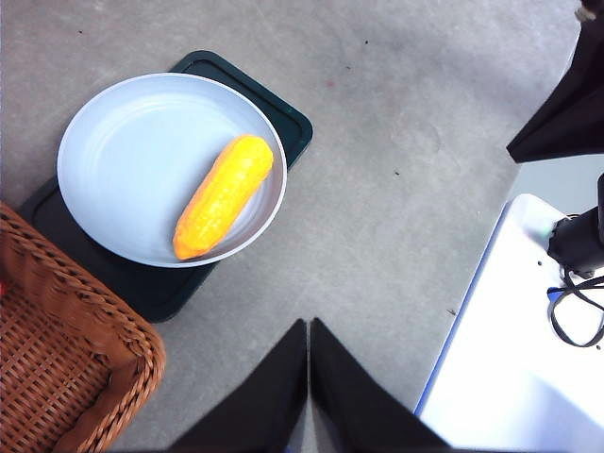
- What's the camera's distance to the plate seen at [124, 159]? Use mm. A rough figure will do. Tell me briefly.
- The depth of the plate seen at [124, 159] is 418 millimeters.
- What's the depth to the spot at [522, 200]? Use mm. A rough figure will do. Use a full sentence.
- In camera coordinates, the spot at [522, 200] has a depth of 523 millimeters.
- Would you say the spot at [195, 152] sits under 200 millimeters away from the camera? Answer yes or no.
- no
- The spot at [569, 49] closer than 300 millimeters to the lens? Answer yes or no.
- no
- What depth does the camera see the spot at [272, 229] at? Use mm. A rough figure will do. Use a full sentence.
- The photo places the spot at [272, 229] at a depth of 434 millimeters.
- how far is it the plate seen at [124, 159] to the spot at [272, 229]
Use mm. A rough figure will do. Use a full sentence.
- Between the plate seen at [124, 159] and the spot at [272, 229], the distance is 159 millimeters.
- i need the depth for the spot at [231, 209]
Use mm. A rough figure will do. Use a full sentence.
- The spot at [231, 209] appears at a camera distance of 388 millimeters.
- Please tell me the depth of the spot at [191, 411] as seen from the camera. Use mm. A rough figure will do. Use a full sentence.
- In camera coordinates, the spot at [191, 411] has a depth of 358 millimeters.
